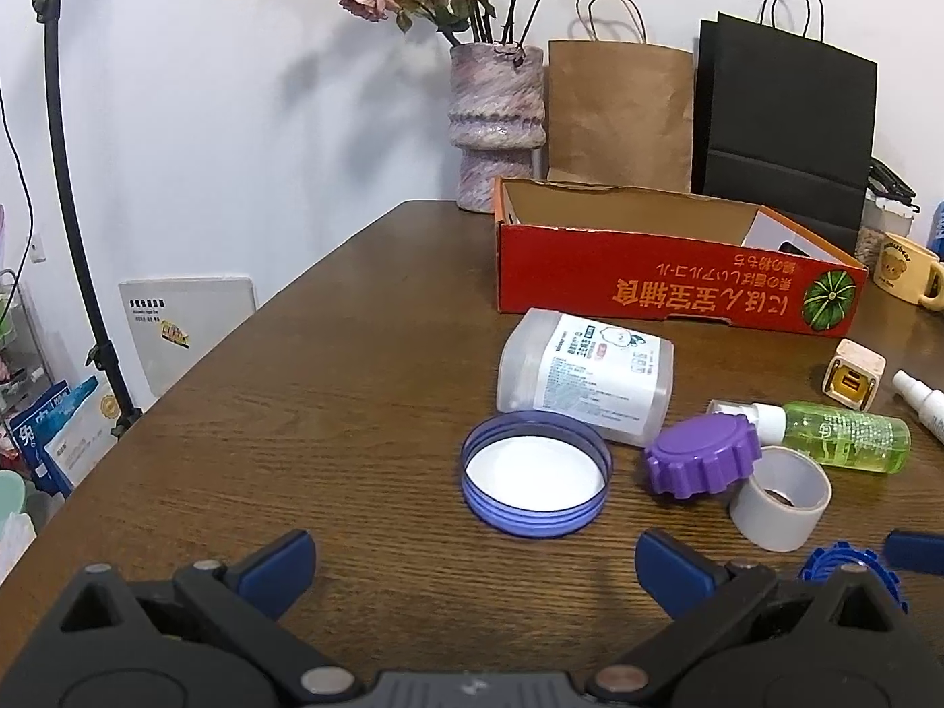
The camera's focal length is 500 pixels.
Prompt: Considering the gripper fingers open to 0.04 m, is the white jar too wide to fit between them? Return a boolean.
Response: True

Prompt: Pretend the robot grabs the black paper bag at pixel (784, 116) and brings it to the vase. Does the gripper carry it left or right in the frame?
Response: Left.

Prompt: Compared to the white jar, does the cream cube at pixel (855, 374) lie to the left or the right in this wrist-camera image?
Response: Right.

Prompt: which way does the green spray bottle move in the image to get to the black paper bag at pixel (784, 116), up or down?
Response: Up.

Prompt: Getting the purple cap at pixel (703, 455) to the cream cube at pixel (855, 374) means moving it which way on screen, right or left?
Response: Right.

